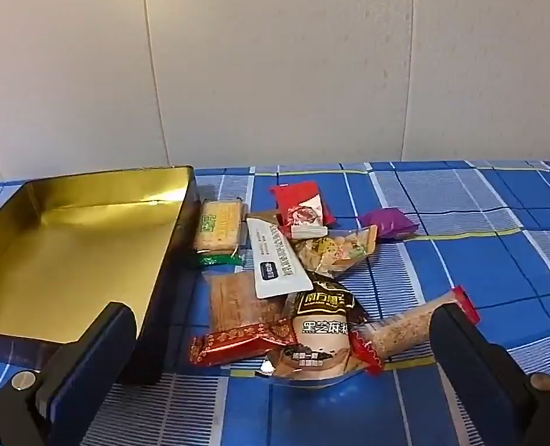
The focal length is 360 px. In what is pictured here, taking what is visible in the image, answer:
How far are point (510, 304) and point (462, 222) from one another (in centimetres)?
13.7

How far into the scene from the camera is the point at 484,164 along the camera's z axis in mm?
511

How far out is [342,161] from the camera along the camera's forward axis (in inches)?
22.94

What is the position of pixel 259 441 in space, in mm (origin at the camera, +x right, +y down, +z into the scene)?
(-12, 153, 217)

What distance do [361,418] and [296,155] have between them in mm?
432

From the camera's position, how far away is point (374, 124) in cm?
54.5

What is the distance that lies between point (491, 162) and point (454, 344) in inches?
21.55

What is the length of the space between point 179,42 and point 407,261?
42.9 cm

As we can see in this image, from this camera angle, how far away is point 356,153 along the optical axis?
574 millimetres

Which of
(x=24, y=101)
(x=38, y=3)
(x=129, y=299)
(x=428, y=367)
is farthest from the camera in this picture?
(x=24, y=101)

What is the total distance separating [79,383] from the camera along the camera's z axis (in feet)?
0.23

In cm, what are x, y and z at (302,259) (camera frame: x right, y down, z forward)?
(2.7, 3.6, 34.6)

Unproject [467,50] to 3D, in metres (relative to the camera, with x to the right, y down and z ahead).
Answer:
(0.311, -0.272, 0.466)

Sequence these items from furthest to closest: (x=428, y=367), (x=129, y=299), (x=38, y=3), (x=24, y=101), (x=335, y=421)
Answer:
(x=24, y=101) > (x=38, y=3) > (x=129, y=299) > (x=428, y=367) > (x=335, y=421)

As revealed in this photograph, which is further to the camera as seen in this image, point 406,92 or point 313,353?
point 406,92

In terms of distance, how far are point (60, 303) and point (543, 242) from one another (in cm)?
56.2

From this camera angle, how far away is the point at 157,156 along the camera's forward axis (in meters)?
0.57

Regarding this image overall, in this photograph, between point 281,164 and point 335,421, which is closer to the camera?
point 335,421

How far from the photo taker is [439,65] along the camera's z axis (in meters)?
0.48

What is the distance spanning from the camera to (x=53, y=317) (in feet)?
1.01

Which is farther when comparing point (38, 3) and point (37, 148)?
point (37, 148)

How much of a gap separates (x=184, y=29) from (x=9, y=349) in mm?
462

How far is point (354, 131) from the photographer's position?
21.71 inches
